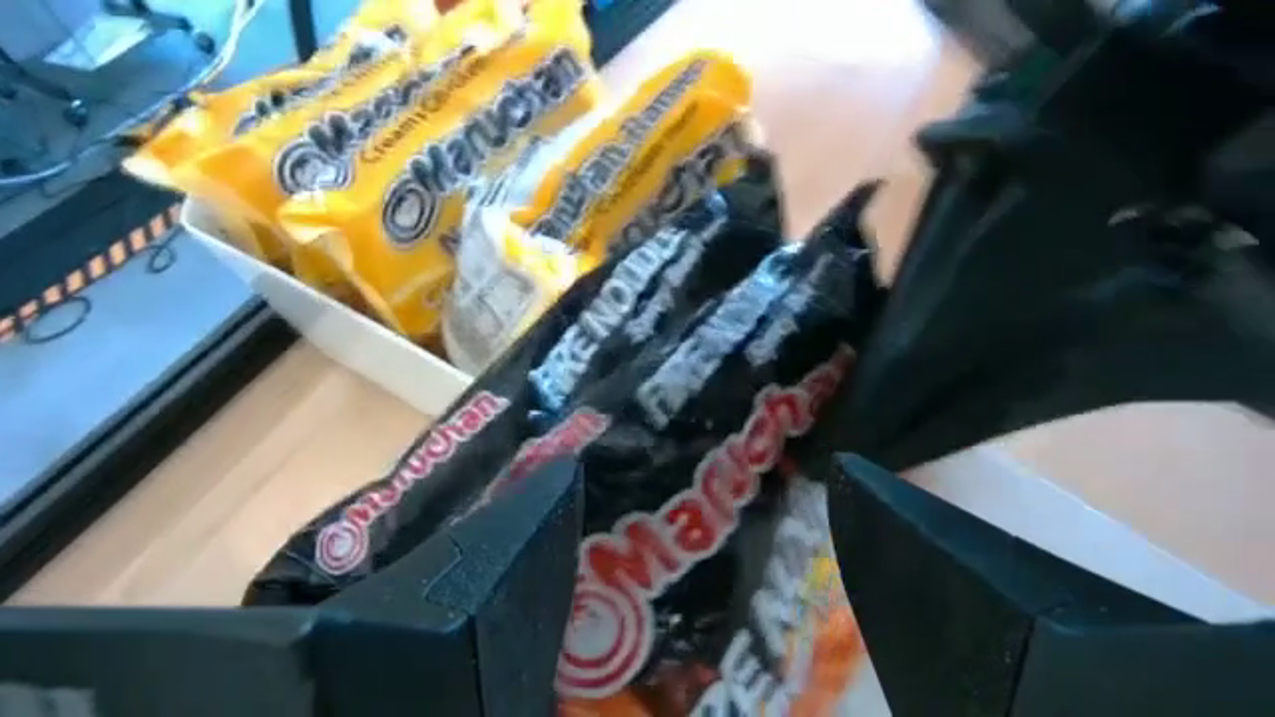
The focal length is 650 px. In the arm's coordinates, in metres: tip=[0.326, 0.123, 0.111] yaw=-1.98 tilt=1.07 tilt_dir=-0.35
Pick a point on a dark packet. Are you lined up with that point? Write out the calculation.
Dark packet: pixel (678, 399)
Spot straight below the gripper: (706, 521)
Error right in the image: about -0.003 m
Error up in the image: about 0.018 m
Image right, in the arm's axes = (cos(yaw), sin(yaw)) = (cos(-1.98), sin(-1.98)) = (-0.398, -0.917)
Image up, in the arm's axes = (-sin(yaw), cos(yaw)) = (0.917, -0.398)
Move = error right * image right + error up * image up = -0.003 * (-0.398, -0.917) + 0.018 * (0.917, -0.398) = (0.018, -0.004) m
Goal = tip + move = (0.326, 0.123) + (0.018, -0.004) = (0.344, 0.119) m
Length of the move = sqrt(0.018^2 + (-0.004)^2) = 0.018 m
Lined up (within 0.02 m)? 0.018 < 0.02, so yes
